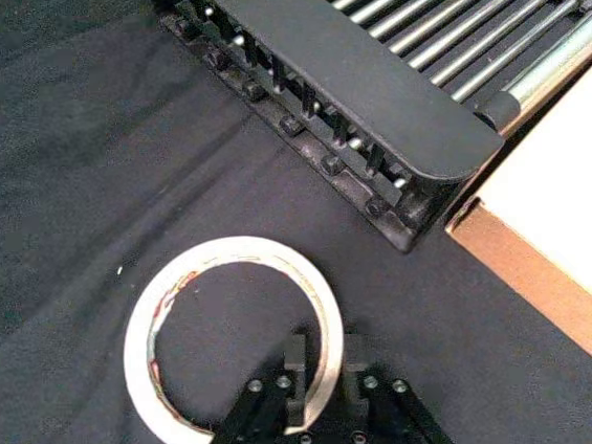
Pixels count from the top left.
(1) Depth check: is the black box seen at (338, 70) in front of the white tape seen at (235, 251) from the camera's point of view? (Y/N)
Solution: Y
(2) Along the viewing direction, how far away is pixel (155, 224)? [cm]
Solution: Pixel (155, 224) appears at a camera distance of 21.1cm.
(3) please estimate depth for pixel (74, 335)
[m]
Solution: The distance between the lens and pixel (74, 335) is 0.189m.
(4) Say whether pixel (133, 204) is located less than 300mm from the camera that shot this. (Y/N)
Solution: Y
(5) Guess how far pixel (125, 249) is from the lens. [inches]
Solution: Pixel (125, 249) sits 8.1in from the camera.
